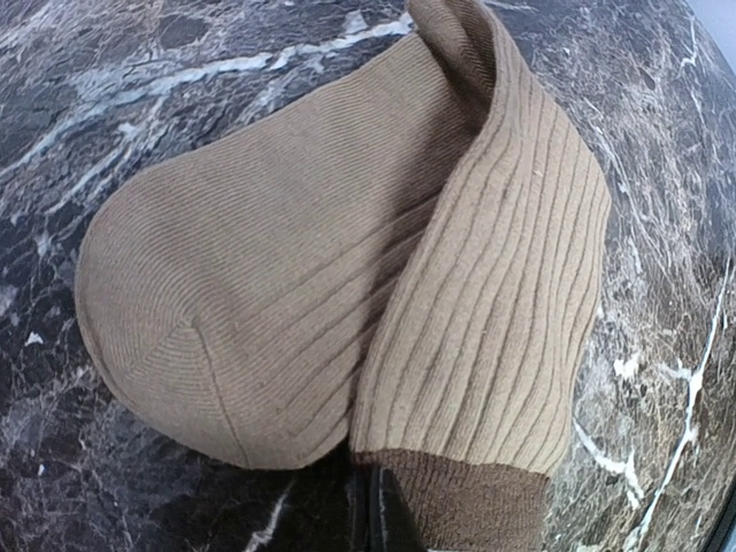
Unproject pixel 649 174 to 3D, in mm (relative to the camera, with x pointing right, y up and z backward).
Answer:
(144, 51, -155)

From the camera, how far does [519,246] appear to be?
0.111 meters

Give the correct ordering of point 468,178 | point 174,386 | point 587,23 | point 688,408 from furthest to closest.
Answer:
point 587,23, point 688,408, point 468,178, point 174,386

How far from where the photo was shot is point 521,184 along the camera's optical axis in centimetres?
11.2

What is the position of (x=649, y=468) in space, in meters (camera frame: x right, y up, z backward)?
(0.130, -0.086, -0.129)

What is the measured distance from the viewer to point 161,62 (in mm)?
98

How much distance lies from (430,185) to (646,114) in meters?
0.162

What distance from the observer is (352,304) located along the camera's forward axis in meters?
0.100

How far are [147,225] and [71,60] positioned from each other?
0.069 m

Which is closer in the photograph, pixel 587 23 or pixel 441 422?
pixel 441 422

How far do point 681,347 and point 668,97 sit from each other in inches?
6.31

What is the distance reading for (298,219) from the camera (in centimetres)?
9.9

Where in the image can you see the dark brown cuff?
(473, 501)

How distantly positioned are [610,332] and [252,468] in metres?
0.132

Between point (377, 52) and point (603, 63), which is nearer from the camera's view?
point (377, 52)

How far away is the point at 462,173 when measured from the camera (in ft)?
0.351

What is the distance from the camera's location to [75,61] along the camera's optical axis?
3.55 inches

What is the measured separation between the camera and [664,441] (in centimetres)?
13.4
